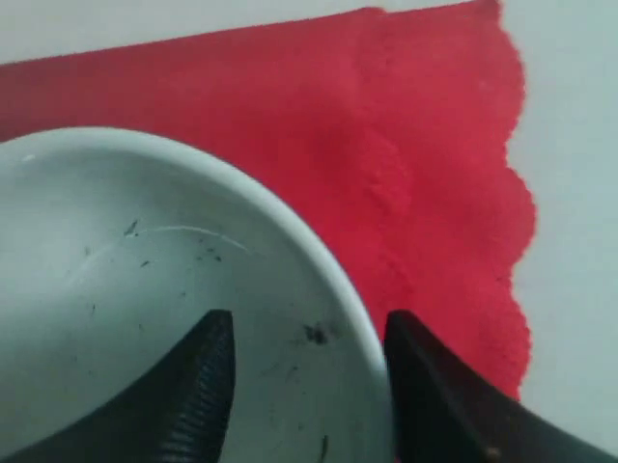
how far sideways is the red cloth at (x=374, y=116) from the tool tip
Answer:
Right by 1.9 cm
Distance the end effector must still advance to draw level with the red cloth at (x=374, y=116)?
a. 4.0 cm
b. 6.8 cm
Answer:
a
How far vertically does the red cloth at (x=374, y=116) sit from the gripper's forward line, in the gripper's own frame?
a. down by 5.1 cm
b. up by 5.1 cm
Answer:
b
